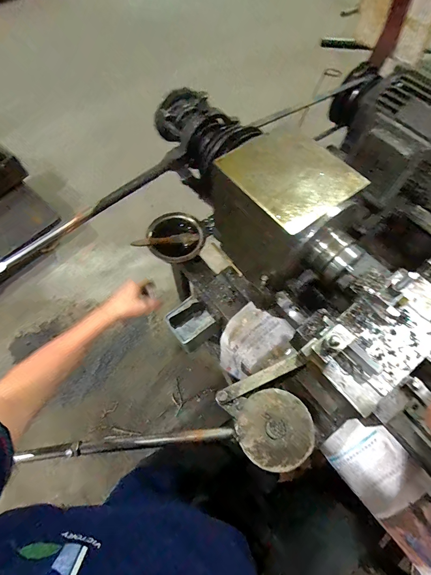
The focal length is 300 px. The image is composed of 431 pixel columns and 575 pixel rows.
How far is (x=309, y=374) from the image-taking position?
1.454 ft

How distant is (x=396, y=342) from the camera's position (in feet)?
1.395

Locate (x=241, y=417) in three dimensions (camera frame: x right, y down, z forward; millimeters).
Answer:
(36, 178, 412)

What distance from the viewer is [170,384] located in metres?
1.299

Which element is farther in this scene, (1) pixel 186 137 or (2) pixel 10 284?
(2) pixel 10 284

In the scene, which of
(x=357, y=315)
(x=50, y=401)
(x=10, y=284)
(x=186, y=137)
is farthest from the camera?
(x=10, y=284)

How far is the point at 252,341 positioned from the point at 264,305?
0.325ft

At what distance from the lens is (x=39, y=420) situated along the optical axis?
119.0 cm

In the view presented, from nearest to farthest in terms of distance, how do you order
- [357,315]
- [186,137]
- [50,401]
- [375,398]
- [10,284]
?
1. [375,398]
2. [357,315]
3. [186,137]
4. [50,401]
5. [10,284]

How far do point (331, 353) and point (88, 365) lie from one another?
3.887ft

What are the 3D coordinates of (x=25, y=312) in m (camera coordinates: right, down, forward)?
(-0.913, 0.119, 1.447)

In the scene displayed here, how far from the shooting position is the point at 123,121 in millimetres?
531

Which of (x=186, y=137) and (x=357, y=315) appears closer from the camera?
(x=357, y=315)

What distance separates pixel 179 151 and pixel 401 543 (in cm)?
76.2

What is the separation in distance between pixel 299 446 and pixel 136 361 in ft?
3.448

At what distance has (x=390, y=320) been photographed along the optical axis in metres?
0.438

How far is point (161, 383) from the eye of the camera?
4.258 ft

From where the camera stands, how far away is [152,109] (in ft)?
1.875

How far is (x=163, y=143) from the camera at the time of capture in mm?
651

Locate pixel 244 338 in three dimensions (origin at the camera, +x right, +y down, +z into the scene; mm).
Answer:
(61, 108, 638)

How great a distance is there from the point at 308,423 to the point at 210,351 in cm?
93.6

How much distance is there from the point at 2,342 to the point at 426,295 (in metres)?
1.684
